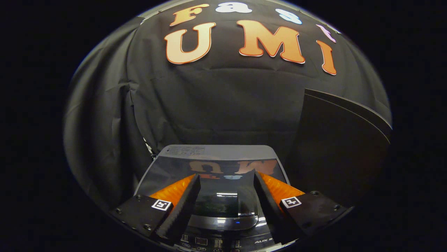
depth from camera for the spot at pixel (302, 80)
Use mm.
Approximately 467 millimetres
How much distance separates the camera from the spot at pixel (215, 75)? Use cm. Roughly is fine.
Approximately 52 centimetres
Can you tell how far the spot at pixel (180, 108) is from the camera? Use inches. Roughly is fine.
Approximately 25 inches
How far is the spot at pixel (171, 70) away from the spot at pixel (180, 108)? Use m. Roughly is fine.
Approximately 0.28 metres
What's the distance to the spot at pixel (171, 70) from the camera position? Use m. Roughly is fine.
Approximately 0.52 metres
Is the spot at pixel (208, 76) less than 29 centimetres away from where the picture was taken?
No
